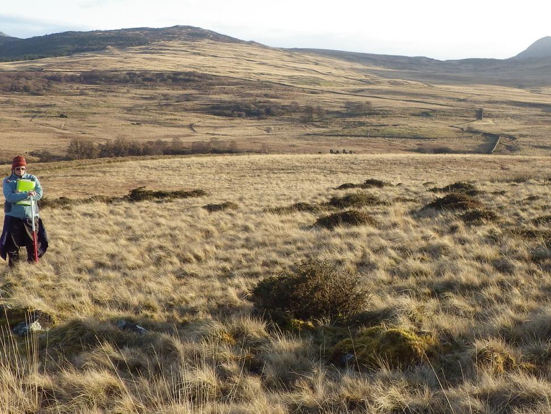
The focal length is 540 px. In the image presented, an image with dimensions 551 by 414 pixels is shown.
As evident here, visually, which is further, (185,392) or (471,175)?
(471,175)

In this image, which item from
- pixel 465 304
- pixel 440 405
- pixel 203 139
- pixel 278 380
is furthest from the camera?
pixel 203 139

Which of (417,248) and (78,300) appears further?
(417,248)

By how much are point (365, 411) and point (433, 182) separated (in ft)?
89.5

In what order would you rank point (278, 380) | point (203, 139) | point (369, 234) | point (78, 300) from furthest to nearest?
point (203, 139), point (369, 234), point (78, 300), point (278, 380)

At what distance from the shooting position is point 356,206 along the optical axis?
19584 millimetres

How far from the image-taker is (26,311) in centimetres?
781

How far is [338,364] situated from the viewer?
5.68 m

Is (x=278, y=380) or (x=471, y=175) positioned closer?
(x=278, y=380)

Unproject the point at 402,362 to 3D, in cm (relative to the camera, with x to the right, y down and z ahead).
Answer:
(132, 161, 551)

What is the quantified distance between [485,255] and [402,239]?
8.96 ft

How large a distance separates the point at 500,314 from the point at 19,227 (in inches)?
368

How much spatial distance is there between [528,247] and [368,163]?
33472 millimetres

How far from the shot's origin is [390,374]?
5.17 m

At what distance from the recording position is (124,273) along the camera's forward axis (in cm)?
1085

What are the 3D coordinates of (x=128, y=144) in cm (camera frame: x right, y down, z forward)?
(-1570, -669, 6089)

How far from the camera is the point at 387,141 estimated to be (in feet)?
227

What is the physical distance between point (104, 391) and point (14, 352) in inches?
59.3

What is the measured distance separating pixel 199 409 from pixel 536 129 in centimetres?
7770

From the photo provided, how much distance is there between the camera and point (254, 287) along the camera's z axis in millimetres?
8828

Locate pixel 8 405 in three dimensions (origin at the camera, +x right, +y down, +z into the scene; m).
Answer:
(-2.11, 1.58, 4.56)

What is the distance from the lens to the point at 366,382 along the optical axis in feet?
16.4

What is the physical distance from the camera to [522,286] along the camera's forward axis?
8.15m
